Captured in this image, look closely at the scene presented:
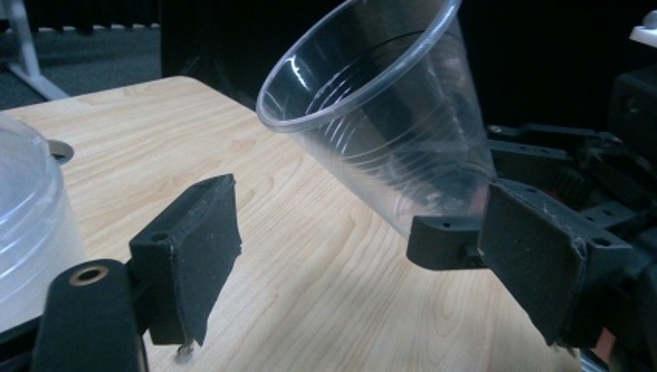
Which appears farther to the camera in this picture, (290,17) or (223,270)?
(290,17)

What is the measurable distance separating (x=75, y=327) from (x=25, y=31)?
5.756 ft

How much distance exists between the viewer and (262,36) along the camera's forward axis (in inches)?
46.87

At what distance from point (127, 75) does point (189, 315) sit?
6.660 ft

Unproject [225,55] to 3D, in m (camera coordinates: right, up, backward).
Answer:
(-0.405, 0.516, -1.317)

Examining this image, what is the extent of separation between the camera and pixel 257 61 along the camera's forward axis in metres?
1.248

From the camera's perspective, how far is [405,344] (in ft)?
0.876

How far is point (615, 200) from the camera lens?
0.149m

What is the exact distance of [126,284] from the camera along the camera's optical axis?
64mm

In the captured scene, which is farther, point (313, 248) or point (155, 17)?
point (155, 17)

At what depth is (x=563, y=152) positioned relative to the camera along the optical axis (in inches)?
6.89

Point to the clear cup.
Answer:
(380, 117)

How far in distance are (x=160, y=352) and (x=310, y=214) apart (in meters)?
0.185

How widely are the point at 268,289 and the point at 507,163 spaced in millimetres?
195

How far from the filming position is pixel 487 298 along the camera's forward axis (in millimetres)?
334

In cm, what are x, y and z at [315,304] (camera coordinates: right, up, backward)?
(-1.1, -9.5, -27.2)

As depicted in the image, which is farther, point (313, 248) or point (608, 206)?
point (313, 248)

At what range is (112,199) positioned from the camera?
11.69 inches
